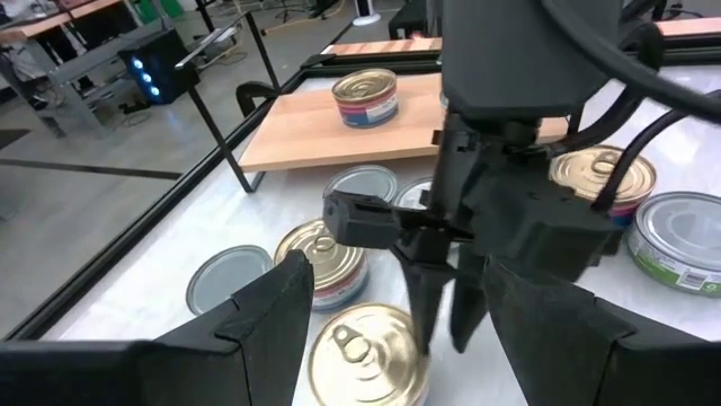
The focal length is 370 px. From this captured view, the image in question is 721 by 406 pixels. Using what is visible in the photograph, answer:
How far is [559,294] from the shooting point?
0.245ft

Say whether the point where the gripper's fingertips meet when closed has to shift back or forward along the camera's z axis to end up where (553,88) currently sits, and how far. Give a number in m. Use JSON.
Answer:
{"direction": "forward", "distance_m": 0.027}

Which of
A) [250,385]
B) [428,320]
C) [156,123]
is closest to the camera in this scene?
[250,385]

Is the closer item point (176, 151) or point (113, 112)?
point (176, 151)

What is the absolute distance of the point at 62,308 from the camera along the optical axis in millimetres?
408

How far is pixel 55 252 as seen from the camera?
190.2cm

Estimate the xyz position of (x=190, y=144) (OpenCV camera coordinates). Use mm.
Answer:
(-1187, -418, 2495)

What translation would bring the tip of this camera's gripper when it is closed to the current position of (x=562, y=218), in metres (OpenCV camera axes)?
(0.082, -0.013, 0.058)

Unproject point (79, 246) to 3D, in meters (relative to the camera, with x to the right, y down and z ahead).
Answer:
(-1.493, 0.213, 1.895)

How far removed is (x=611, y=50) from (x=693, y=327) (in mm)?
268

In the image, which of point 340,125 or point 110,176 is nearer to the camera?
point 340,125

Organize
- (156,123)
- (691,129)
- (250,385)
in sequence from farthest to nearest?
(156,123) → (691,129) → (250,385)

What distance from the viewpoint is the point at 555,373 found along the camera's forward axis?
0.235 ft

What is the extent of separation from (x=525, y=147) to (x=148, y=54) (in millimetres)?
3456

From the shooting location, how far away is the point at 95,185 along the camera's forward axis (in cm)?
235.6

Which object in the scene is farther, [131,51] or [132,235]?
[131,51]

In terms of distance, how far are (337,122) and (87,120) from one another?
329.9 centimetres

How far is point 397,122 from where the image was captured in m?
0.483

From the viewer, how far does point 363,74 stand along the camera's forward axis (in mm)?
492

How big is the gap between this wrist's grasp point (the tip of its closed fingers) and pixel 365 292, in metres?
0.256

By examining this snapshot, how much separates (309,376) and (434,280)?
0.395ft

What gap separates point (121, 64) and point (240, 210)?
11.323 feet

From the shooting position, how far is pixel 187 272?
42.8 cm

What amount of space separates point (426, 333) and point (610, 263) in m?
0.199

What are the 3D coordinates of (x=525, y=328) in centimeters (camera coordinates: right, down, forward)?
(3.7, 2.8, 8.2)

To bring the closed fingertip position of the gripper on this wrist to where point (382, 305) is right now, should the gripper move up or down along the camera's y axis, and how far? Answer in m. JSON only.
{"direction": "down", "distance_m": 0.060}

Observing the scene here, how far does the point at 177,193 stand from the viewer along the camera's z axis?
536 millimetres
